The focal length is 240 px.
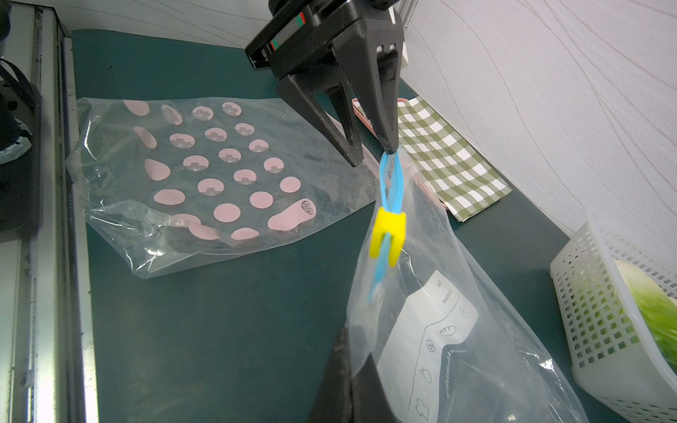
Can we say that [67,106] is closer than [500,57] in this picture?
Yes

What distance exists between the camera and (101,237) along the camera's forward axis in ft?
0.682

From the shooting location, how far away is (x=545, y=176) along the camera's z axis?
1.769ft

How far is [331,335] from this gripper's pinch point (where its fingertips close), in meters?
0.150

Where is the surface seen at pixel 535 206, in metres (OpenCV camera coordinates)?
(0.455, 0.000, 0.568)

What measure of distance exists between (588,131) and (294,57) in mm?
609

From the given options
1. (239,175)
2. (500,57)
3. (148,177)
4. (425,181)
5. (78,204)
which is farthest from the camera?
(500,57)

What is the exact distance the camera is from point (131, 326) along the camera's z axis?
181 mm

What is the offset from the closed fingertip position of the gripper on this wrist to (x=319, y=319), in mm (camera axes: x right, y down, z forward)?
(-26, 53, 140)

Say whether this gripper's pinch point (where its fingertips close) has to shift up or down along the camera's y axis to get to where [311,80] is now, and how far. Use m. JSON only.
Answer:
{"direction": "up", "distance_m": 0.138}

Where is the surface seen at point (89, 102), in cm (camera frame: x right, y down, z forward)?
(-30.9, -11.7, 28.5)

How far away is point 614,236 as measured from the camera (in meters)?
0.377

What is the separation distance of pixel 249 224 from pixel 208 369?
13.0 cm

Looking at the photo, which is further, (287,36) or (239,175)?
(239,175)

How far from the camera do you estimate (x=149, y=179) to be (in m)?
0.254

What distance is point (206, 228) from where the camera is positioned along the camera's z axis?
0.244 m

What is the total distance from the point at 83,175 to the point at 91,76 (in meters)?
0.180

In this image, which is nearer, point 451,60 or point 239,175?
point 239,175

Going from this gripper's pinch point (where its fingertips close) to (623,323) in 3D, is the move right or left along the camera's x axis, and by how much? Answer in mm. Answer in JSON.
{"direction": "right", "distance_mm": 315}

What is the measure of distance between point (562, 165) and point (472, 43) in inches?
13.58

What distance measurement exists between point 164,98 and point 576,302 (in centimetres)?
66.8

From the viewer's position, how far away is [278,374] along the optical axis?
0.642ft

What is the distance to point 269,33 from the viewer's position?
0.159 meters

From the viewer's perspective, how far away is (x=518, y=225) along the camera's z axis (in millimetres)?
493

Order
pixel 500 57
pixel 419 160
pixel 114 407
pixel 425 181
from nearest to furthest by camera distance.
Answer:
pixel 114 407, pixel 425 181, pixel 419 160, pixel 500 57

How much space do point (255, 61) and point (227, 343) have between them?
0.677 ft

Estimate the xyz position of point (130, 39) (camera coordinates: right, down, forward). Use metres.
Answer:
(-0.360, -0.261, 0.396)
